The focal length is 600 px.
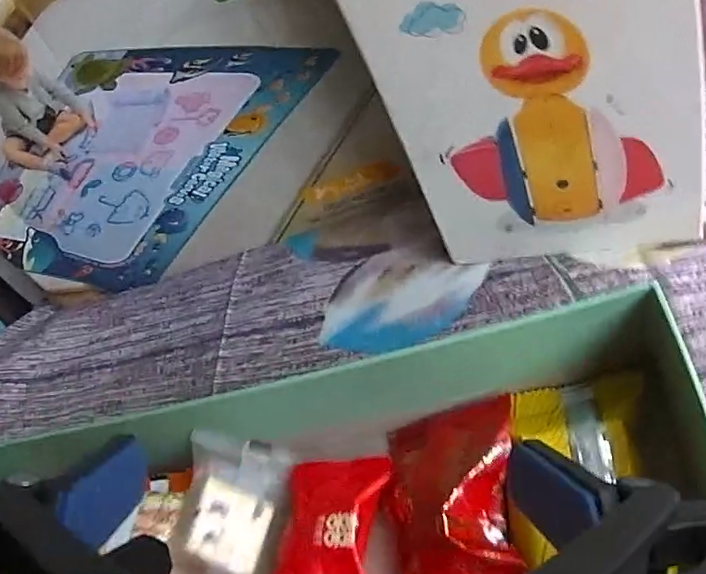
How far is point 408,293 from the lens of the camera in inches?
12.75

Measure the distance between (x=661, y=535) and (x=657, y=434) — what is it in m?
0.150

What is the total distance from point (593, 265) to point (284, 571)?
0.670 feet

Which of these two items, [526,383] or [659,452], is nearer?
[659,452]

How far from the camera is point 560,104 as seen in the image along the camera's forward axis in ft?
0.761

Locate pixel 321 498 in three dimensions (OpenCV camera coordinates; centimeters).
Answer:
(-1.3, 8.8, 24.1)

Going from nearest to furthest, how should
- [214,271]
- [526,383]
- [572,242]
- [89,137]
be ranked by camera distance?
[526,383]
[572,242]
[89,137]
[214,271]

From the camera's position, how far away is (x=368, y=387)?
9.49 inches

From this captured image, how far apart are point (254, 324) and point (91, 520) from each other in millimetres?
256

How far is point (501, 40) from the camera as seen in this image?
21.5 cm

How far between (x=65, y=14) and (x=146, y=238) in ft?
0.551

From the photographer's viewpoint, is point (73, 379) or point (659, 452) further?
point (73, 379)

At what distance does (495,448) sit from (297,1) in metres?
0.226

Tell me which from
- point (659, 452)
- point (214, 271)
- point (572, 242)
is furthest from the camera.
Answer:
point (214, 271)

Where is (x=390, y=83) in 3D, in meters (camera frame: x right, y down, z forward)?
(0.016, -0.085, 0.242)

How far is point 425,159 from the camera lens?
10.71 inches

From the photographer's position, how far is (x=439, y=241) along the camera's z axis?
1.111 ft

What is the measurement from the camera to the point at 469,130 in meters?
0.254

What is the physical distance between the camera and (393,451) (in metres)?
0.256

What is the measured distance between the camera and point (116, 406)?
0.356 metres

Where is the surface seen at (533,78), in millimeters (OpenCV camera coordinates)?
(73, -84, 225)

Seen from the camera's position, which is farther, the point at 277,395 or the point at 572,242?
the point at 572,242

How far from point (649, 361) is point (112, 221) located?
333 millimetres
